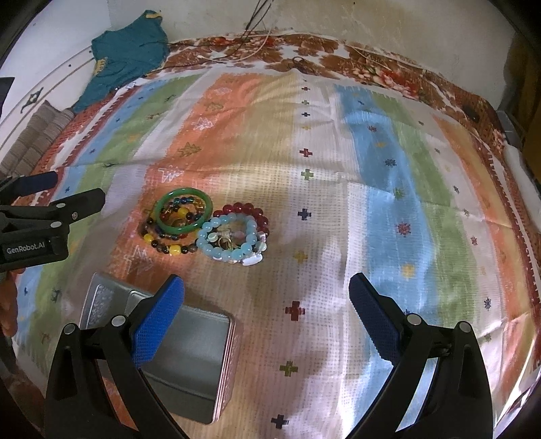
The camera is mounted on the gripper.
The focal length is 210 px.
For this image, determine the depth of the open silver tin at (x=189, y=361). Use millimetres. Around 156 mm
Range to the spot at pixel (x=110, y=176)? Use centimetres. Around 26 cm
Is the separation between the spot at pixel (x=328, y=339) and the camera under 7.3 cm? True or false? False
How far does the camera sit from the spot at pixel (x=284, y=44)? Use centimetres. Around 58 cm
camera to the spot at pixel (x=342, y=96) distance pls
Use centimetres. Around 42 cm
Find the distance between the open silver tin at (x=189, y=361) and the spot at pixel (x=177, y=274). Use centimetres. Around 10 cm
